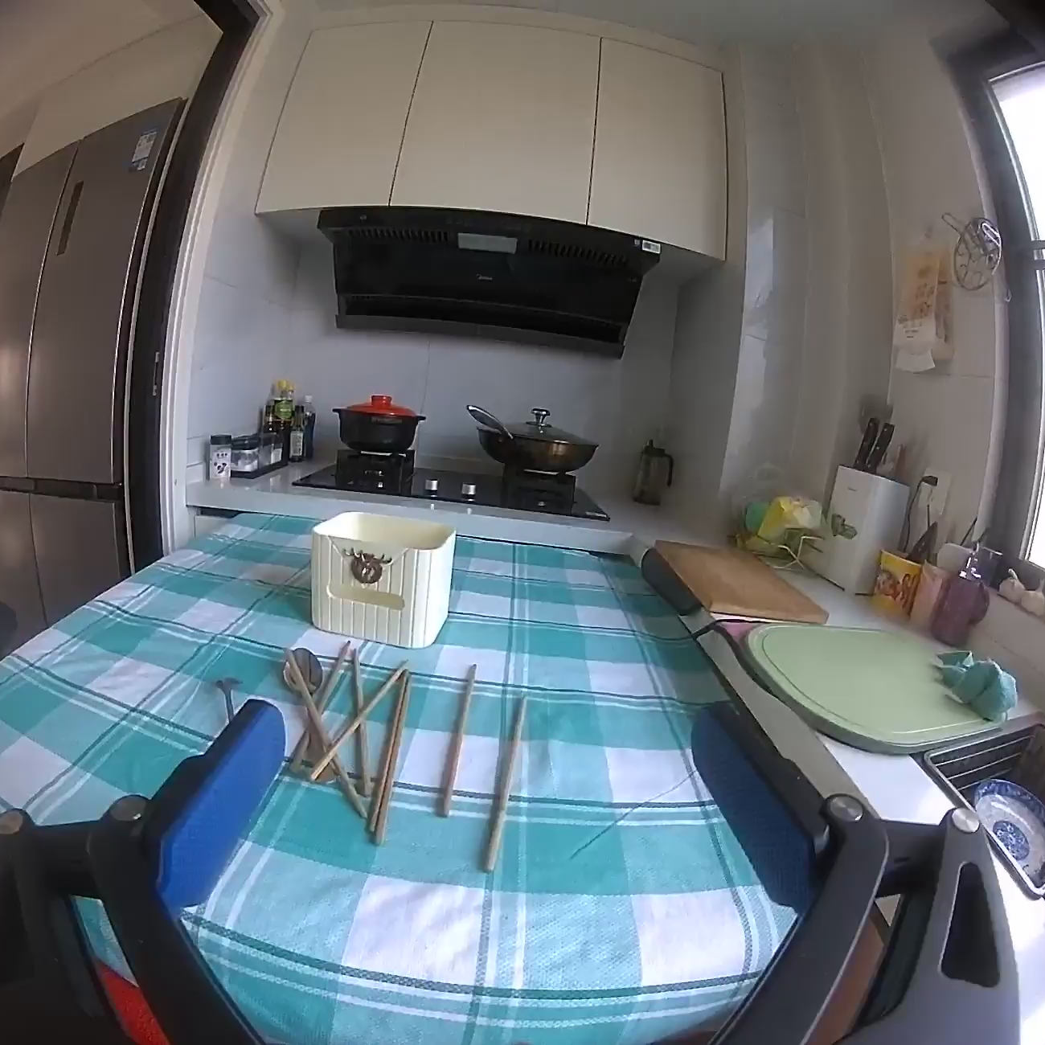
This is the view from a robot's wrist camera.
> Is the red-lidded pot at pixel (376, 426) more than 10 cm in width? Write 1 for yes and 0 for no.
1
> To put the wok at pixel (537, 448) where the red-lidded pot at pixel (376, 426) is, should it go right or left in the photo?
left
> Which way sideways should the green board at pixel (867, 687) move so that it sits halfway across the photo horizontally?
left
> For the wok to reach the green board at pixel (867, 687), which depth direction relative to the camera is needed: farther or closer?
closer
> Moving the green board at pixel (867, 687) toward the red-lidded pot at pixel (376, 426): up or down, as seen in the picture?
up
> The green board at pixel (867, 687) is staying where it is; to get the red-lidded pot at pixel (376, 426) there, must it go farther from the camera or closer to it?
closer
> To reach the green board at pixel (867, 687) in this image, which way should the wok go vertically?
down
